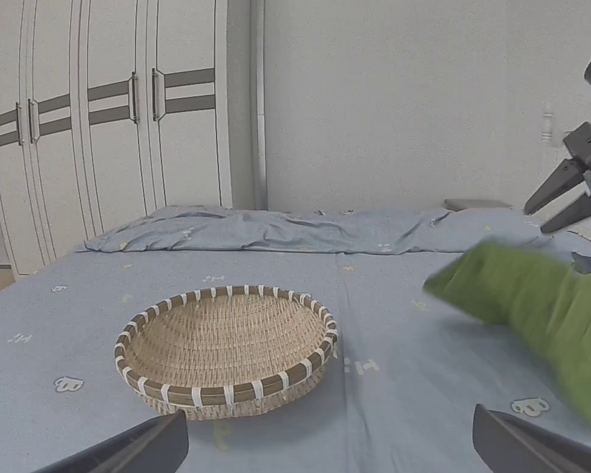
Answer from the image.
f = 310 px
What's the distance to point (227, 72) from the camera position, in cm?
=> 132.1 centimeters.
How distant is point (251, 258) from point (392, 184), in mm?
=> 1306 millimeters.
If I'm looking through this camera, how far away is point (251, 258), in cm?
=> 85.5 centimeters.
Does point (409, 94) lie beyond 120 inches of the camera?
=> No.
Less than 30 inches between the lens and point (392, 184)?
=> No.
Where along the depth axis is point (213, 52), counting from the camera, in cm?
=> 128.4 centimeters.
